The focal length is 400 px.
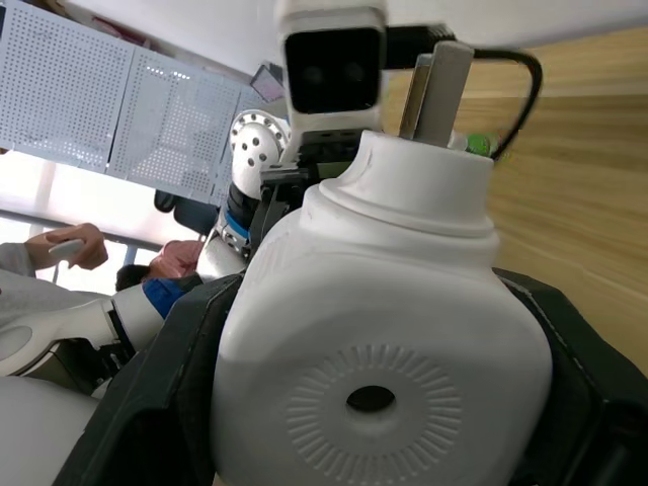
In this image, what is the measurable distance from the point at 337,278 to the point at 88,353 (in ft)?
1.030

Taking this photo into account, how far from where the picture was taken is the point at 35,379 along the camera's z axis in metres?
0.270

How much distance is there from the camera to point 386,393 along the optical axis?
6.9cm

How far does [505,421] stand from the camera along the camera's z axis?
67 millimetres

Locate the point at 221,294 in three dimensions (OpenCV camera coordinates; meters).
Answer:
(-0.021, 0.010, 0.079)

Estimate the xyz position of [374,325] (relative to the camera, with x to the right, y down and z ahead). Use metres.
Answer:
(0.008, 0.013, 0.063)

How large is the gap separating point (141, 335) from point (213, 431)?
0.979 feet

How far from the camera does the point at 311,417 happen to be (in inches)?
2.68

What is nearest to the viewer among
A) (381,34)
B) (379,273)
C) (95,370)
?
(379,273)

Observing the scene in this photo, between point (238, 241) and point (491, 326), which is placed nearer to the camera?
point (491, 326)

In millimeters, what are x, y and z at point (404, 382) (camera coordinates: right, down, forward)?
(13, 23, 66)

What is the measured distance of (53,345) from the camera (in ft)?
0.945

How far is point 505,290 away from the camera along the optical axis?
2.68 inches

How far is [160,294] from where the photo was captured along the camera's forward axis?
14.41 inches

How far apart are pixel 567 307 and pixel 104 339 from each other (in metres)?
0.331

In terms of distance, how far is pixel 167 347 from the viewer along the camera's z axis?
0.215 ft

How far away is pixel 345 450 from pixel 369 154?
53 mm

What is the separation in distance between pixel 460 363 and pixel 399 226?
0.080 feet

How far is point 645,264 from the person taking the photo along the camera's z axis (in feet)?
0.879

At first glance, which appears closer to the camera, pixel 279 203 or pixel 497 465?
pixel 497 465

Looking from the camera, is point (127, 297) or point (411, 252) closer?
point (411, 252)

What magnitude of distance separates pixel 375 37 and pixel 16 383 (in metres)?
0.297

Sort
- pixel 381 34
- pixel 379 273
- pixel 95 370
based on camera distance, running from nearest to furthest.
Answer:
pixel 379 273 < pixel 381 34 < pixel 95 370
